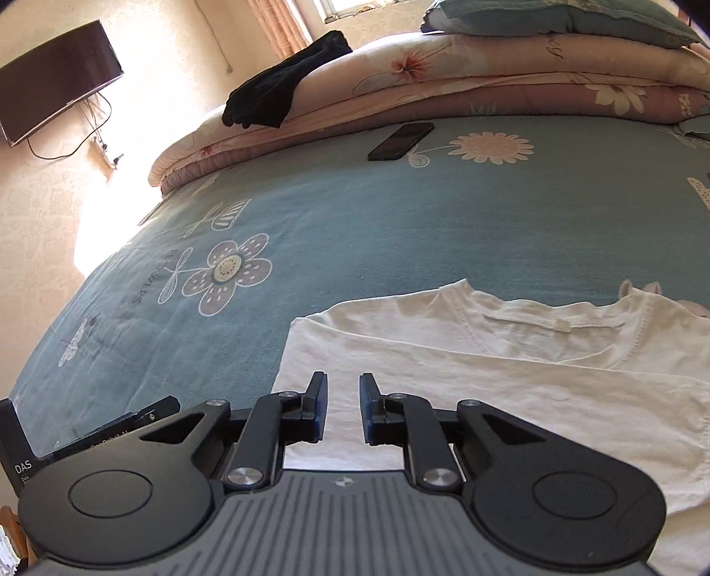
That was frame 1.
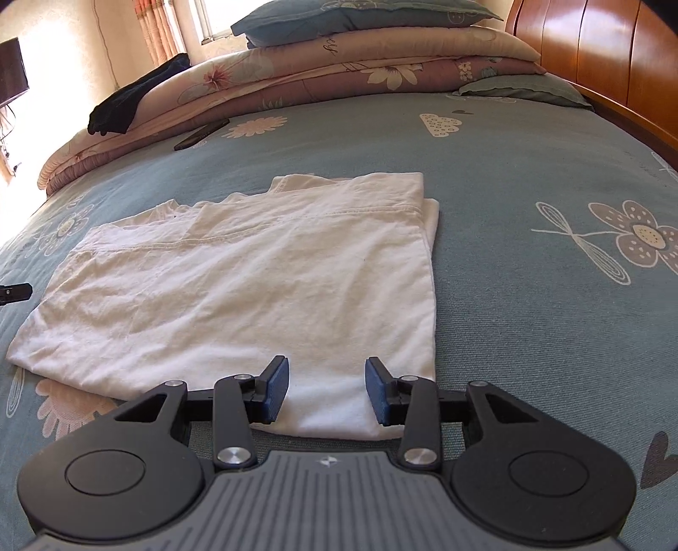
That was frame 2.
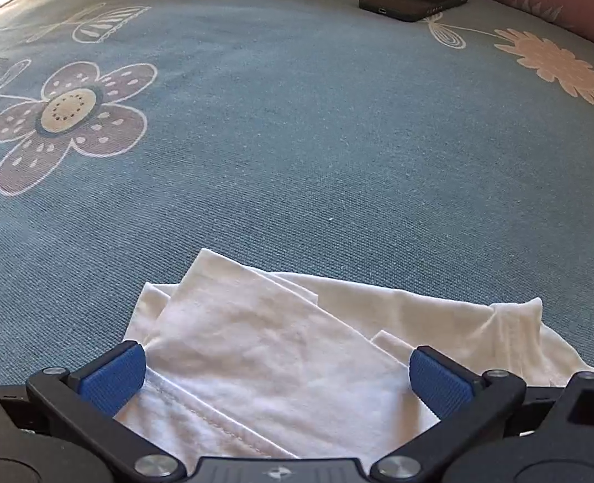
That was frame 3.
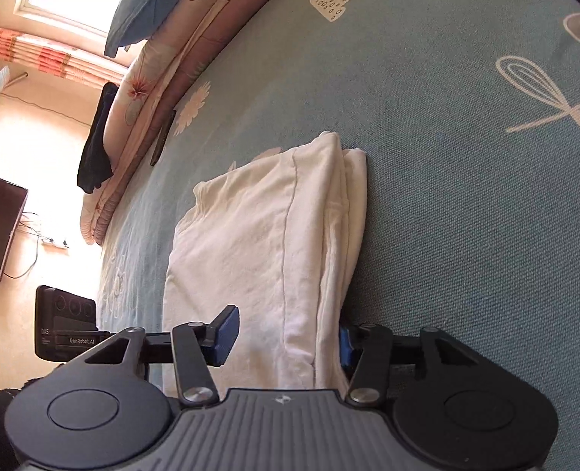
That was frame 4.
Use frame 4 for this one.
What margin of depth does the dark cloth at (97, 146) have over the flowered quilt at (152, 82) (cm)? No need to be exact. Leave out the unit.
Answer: 14
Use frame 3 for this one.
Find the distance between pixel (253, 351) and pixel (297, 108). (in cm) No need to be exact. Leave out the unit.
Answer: 17
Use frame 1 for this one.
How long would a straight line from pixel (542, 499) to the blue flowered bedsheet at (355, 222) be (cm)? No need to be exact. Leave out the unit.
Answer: 42
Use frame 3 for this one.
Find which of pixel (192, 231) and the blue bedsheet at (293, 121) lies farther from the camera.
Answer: blue bedsheet at (293, 121)
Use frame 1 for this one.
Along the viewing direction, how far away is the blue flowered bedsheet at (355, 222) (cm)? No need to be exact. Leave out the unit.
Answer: 44
